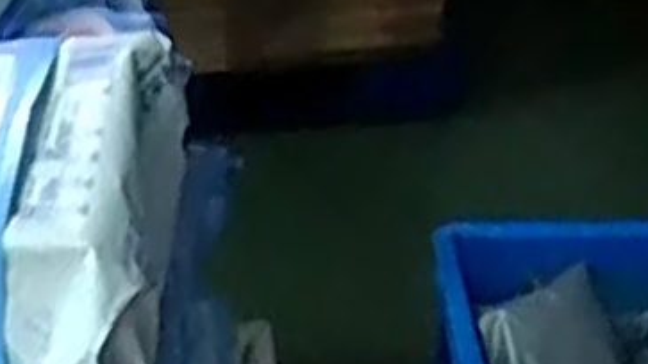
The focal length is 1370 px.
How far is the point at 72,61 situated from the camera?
1.674 feet

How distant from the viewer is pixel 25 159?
1.510 feet

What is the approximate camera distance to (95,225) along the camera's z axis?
0.43 m

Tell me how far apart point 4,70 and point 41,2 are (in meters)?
0.30

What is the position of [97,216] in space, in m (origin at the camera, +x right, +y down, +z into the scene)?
(-0.073, 0.011, 0.438)

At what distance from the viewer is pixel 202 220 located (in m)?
0.74

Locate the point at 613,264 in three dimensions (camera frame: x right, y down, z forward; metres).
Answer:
(0.280, 0.080, 1.373)

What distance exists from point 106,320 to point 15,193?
0.06 m

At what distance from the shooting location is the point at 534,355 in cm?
117.4

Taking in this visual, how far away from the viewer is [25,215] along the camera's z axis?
44.0cm

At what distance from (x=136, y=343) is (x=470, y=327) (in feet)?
2.41

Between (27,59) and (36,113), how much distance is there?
0.188 feet

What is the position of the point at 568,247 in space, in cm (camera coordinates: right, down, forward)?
(23.1, 6.1, 133.6)

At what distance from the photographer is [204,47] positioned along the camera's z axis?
84.41 inches

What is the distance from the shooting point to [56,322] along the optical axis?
430 mm

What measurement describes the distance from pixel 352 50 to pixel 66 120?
1650 mm

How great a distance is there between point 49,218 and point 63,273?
21mm

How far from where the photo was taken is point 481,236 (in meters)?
1.33
